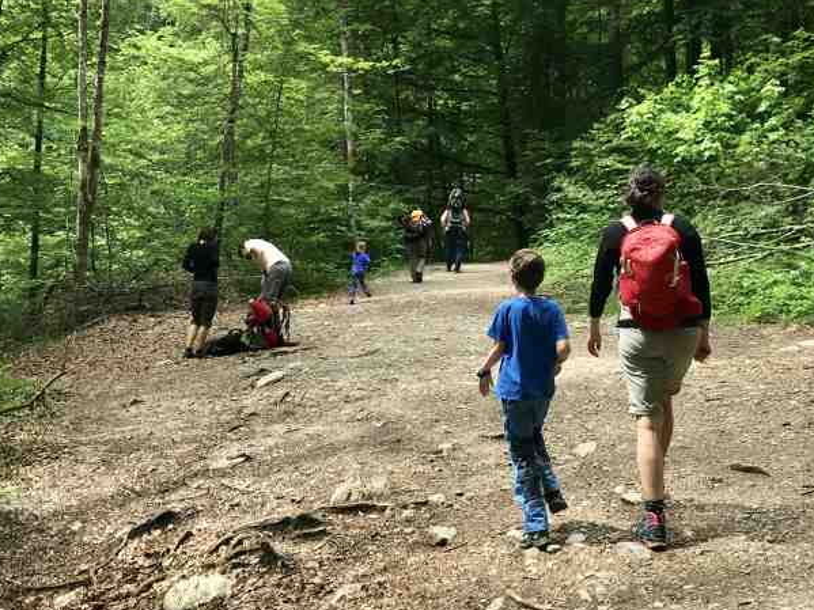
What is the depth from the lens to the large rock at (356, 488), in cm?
533.2
